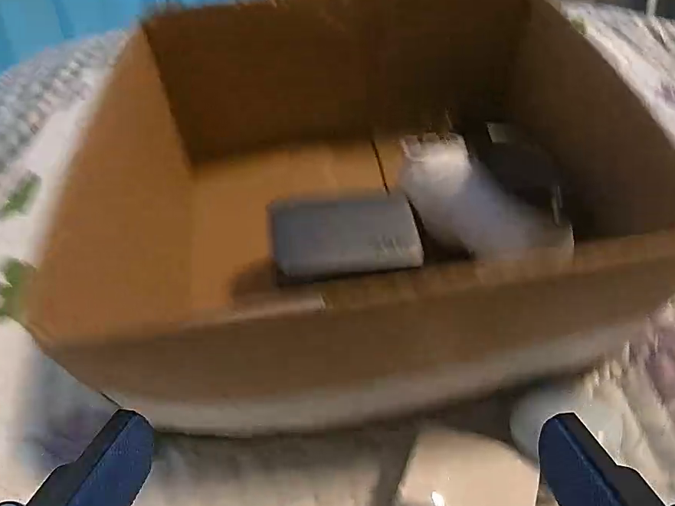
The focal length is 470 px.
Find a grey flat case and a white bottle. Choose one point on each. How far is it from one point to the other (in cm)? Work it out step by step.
Grey flat case: at (343, 240), depth: about 19.5 cm
White bottle: at (476, 210), depth: about 18.0 cm
Offset across the image: about 5.4 cm
Depth offset = 19.5 - 18.0 = 1.5 cm
Total distance = sqrt(offset across the image^2 + depth offset^2) = sqrt(5.4^2 + 1.5^2) = 5.6 cm
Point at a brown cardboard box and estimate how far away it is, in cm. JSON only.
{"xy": [224, 187], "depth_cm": 26.1}
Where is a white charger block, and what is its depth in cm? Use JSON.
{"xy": [465, 489], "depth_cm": 14.5}
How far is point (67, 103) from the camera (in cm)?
33.4
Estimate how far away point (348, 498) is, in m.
0.164
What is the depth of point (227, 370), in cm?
12.0
